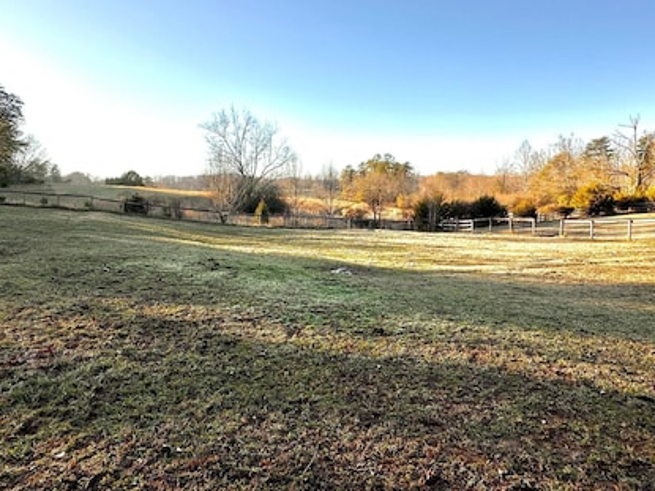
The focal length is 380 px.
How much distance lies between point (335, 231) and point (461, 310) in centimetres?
1882

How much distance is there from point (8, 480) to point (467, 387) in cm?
275

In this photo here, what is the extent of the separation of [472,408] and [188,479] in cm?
178

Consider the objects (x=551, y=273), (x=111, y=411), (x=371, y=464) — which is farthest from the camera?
(x=551, y=273)

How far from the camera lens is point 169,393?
270 cm

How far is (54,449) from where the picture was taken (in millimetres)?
2107

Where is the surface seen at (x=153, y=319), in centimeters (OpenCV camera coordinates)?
(-184, 76, 410)

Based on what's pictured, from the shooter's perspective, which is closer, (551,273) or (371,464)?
(371,464)

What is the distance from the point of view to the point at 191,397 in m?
2.67

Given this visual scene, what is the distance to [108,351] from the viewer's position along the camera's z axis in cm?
327

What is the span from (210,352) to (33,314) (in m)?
2.08

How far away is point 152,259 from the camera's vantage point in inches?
292

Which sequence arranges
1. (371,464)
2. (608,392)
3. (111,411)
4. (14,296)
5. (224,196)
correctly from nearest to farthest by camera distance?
(371,464) < (111,411) < (608,392) < (14,296) < (224,196)

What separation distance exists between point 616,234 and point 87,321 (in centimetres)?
2463

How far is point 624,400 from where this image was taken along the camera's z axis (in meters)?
2.84

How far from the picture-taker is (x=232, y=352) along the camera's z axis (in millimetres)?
3427

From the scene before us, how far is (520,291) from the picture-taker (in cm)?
649

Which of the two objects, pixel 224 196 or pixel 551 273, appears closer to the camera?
pixel 551 273

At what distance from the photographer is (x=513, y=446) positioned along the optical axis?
2279 mm

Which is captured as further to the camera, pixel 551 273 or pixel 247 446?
pixel 551 273

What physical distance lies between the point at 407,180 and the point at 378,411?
150ft

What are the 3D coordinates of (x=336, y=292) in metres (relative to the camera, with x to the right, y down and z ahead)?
(0.13, 0.69, 5.96)

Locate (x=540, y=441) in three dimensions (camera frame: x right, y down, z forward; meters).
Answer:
(1.20, 1.09, 2.33)
